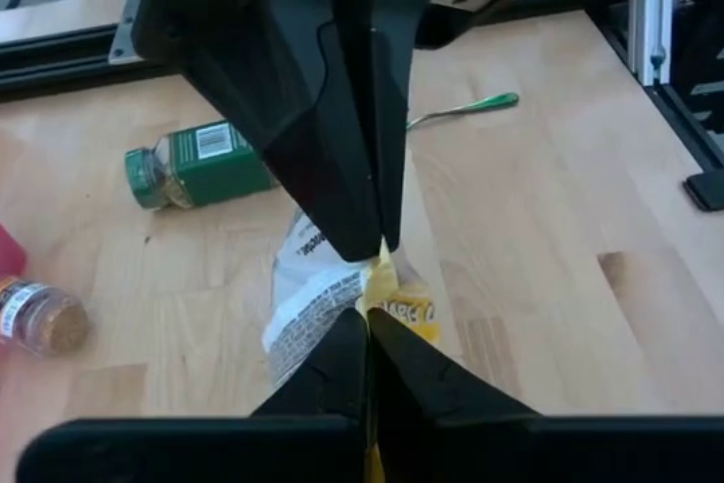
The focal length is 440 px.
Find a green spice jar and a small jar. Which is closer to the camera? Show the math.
Green spice jar: pixel (203, 168), depth ≈ 28.9 cm
Small jar: pixel (24, 314), depth ≈ 24.7 cm
Depths: 24.7 < 28.9
Closer: small jar
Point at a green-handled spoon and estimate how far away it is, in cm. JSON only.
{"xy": [504, 101], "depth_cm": 34.0}
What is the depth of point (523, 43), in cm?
37.6
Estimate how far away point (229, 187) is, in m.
0.308
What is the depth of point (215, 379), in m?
0.254
